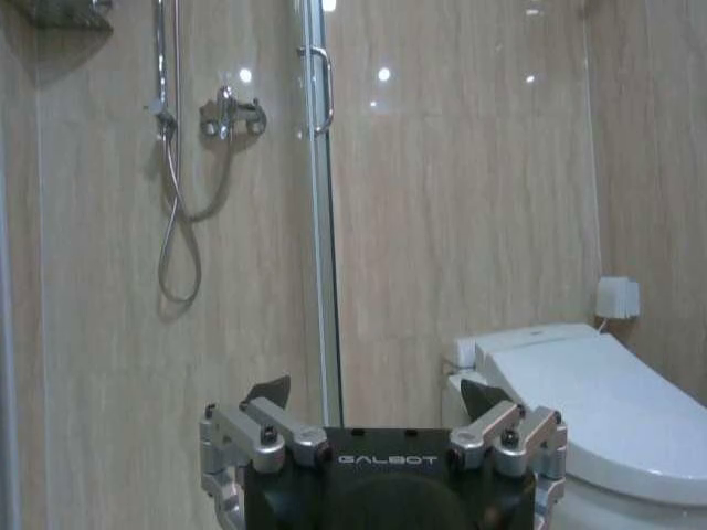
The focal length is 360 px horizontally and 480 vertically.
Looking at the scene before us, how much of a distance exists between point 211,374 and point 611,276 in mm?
1481

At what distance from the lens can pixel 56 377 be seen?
1.041 metres

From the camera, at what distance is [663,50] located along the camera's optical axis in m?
1.179

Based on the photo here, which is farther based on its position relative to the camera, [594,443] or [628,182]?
[628,182]

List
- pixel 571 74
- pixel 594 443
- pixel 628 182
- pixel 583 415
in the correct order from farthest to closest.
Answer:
pixel 571 74
pixel 628 182
pixel 583 415
pixel 594 443

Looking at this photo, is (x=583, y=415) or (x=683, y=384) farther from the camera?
(x=683, y=384)

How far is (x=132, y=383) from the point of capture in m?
1.081

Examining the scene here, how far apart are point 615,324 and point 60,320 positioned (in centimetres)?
189.5

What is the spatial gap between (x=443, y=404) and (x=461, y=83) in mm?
891

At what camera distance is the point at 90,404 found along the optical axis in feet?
3.458

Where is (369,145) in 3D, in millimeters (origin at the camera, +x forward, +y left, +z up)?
(1285, -24, 325)

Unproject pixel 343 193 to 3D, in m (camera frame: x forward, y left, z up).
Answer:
(1.251, 0.069, 0.190)

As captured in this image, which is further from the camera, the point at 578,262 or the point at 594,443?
the point at 578,262

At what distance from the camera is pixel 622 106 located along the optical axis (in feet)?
4.356

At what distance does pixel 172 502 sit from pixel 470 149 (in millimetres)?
1347

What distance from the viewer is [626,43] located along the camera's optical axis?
1.302 meters

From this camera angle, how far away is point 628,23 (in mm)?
1293

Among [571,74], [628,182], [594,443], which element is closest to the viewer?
[594,443]

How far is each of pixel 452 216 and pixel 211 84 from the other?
90.4 centimetres

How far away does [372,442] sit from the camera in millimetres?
144

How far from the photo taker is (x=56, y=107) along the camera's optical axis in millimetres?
1089

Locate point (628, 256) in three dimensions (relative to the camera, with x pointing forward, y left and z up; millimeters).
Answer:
(1318, -972, 25)

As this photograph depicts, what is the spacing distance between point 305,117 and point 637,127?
118.8 centimetres
